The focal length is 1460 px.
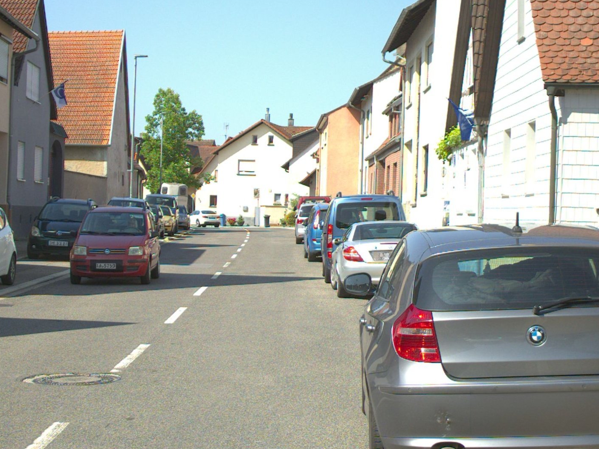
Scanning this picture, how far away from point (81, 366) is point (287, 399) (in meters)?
3.02

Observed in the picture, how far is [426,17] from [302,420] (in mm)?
31531

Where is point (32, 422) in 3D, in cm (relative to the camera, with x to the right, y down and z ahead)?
(-191, 141, 1041)

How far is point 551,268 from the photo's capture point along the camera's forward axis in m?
7.86

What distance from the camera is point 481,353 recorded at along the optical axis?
24.4 feet

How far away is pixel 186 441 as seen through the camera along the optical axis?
9709mm

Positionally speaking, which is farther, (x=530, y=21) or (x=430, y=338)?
(x=530, y=21)

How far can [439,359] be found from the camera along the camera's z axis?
7.49 meters

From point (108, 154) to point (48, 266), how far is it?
1759 inches

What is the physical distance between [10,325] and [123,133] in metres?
58.9

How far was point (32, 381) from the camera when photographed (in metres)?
12.8

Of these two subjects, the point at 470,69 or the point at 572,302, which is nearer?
the point at 572,302

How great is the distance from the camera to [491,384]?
7440 millimetres

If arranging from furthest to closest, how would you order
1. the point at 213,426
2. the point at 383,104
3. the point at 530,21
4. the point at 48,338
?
the point at 383,104, the point at 530,21, the point at 48,338, the point at 213,426

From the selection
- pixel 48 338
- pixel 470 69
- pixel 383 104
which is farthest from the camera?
pixel 383 104

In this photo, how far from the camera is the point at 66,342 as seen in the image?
54.3 feet

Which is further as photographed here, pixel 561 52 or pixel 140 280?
pixel 140 280

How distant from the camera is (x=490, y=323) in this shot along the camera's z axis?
7493 mm

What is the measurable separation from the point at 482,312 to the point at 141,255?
70.3 ft

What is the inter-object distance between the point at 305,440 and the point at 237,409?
1.56 metres

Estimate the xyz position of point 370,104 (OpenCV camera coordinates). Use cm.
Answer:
(385, -646, 7886)

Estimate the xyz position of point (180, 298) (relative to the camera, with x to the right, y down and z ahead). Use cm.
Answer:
(-198, 122, 2421)

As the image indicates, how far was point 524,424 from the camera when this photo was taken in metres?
7.44
